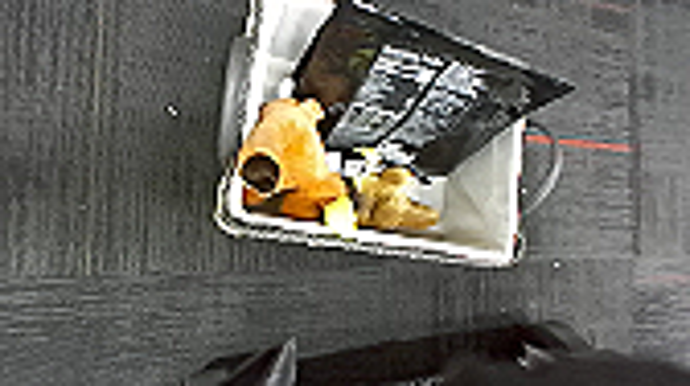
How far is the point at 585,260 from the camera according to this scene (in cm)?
79.2

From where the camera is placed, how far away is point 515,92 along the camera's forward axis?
1.330 feet

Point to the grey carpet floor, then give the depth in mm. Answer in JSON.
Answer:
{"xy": [104, 207], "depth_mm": 479}

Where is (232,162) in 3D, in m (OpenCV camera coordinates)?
(-0.109, -0.041, 0.371)

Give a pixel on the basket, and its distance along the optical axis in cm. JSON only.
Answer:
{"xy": [474, 219], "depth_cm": 55.6}

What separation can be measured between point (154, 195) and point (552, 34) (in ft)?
2.767

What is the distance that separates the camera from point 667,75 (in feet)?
3.044

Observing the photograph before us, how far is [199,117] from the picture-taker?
524mm

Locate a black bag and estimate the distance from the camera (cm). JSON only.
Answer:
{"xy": [433, 92], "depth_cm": 41.5}

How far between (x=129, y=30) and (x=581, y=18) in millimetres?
911

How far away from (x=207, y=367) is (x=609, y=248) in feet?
2.818

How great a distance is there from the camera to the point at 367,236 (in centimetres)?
42.2

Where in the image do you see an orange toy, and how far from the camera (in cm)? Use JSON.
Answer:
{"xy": [293, 153], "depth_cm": 42.5}

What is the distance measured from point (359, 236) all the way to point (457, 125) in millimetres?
194

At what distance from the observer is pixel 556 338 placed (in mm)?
628

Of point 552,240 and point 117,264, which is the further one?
point 552,240

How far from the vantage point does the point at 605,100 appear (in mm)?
839

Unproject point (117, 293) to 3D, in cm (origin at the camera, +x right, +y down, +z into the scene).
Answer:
(-29.3, 11.9, 48.1)

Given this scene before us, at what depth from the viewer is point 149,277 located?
0.496m

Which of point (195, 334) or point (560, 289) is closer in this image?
point (195, 334)
